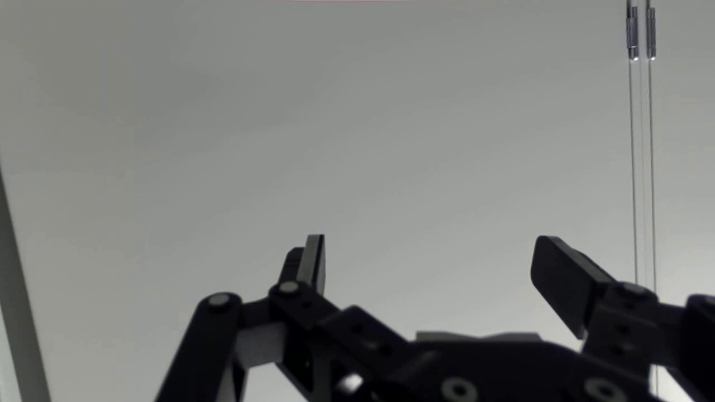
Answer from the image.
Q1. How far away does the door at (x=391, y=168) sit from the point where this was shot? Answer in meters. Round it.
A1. 0.34 meters from the camera.

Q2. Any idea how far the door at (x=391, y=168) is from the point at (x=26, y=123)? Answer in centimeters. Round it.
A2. Close to 25 centimeters.

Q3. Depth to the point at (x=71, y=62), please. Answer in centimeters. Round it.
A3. Around 22 centimeters.

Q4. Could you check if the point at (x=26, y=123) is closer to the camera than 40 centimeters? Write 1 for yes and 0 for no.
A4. 1

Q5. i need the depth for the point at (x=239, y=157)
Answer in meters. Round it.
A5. It's roughly 0.28 meters from the lens.

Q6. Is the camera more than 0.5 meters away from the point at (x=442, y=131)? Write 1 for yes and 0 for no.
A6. 0

